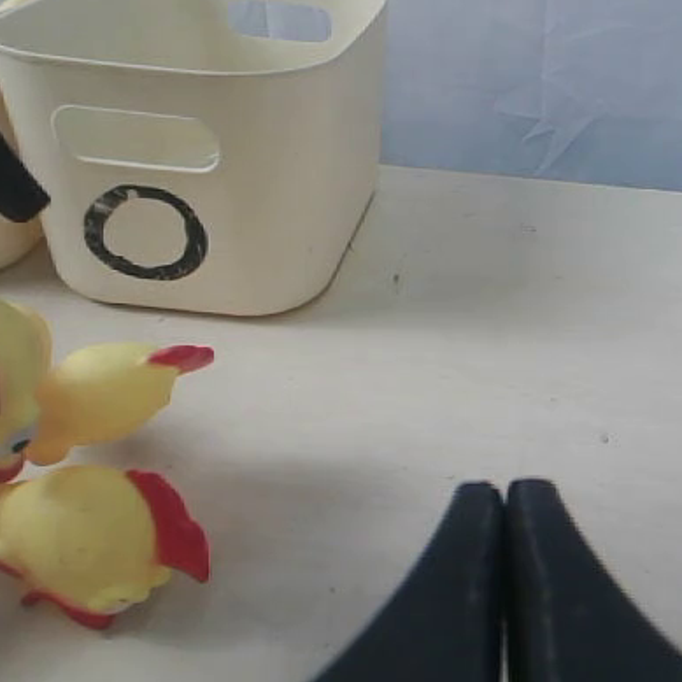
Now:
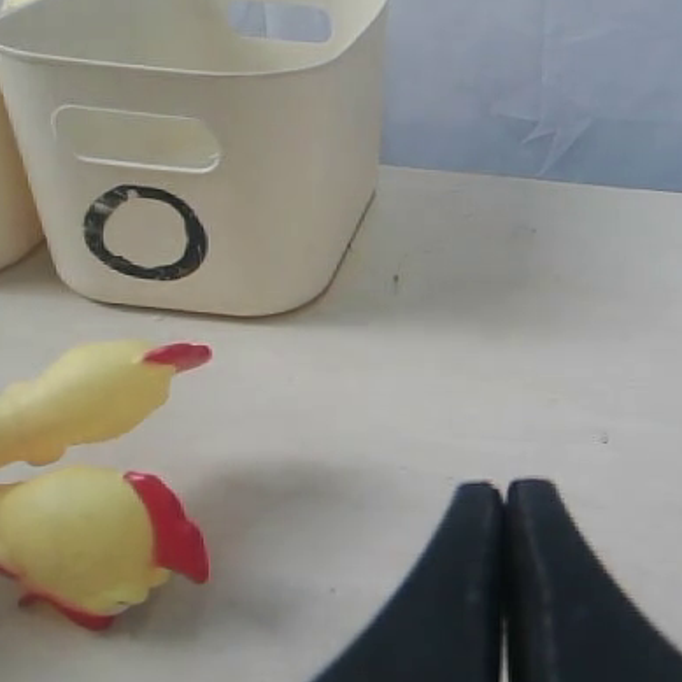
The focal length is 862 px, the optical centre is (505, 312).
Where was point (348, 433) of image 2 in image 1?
[348, 432]
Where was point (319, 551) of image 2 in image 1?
[321, 550]
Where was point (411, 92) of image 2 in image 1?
[410, 90]
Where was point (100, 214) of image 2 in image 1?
[100, 214]
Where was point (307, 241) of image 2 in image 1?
[308, 240]
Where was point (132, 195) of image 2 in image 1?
[132, 195]
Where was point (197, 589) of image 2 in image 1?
[199, 588]
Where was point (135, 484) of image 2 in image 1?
[138, 483]
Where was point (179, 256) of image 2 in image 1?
[179, 256]
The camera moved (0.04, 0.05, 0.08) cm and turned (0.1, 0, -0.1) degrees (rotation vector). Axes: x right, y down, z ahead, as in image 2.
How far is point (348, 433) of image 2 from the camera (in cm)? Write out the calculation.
Match in image 1: (348, 432)
Lens distortion: small
Corrected for the turn = (348, 432) rotated by (-0.1, 0, 0.1) degrees = (348, 433)
Disparity in x = 348 - 348 = 0 px, too small to triangulate
Depth ≈ 41.6 cm
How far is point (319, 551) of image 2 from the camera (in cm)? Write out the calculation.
Match in image 1: (321, 550)
Lens distortion: small
Corrected for the turn = (321, 550) rotated by (-0.1, 0, 0.1) degrees = (320, 551)
Disparity in x = 320 - 319 = 1 px, too small to triangulate
Depth ≈ 35.5 cm
